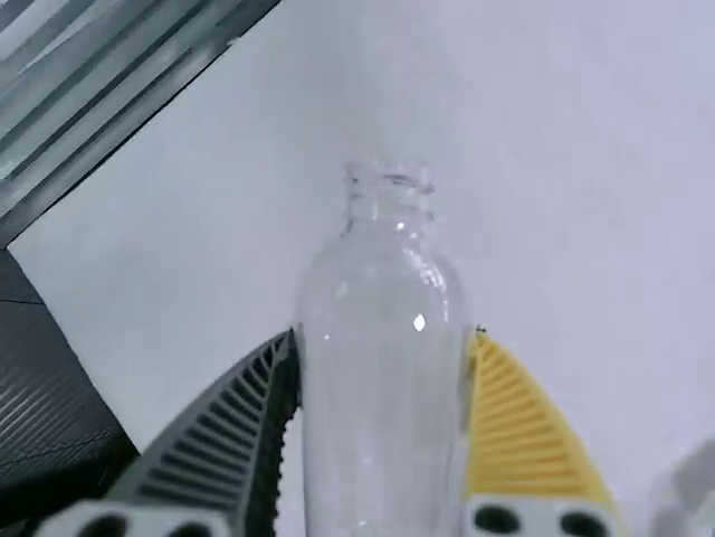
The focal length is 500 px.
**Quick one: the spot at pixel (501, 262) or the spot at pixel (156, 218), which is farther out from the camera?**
the spot at pixel (156, 218)

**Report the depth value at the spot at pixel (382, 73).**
~325mm

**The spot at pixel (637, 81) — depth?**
~297mm

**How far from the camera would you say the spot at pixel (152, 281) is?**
~329mm

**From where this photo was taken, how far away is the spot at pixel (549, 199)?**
~293mm

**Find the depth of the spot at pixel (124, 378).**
~321mm

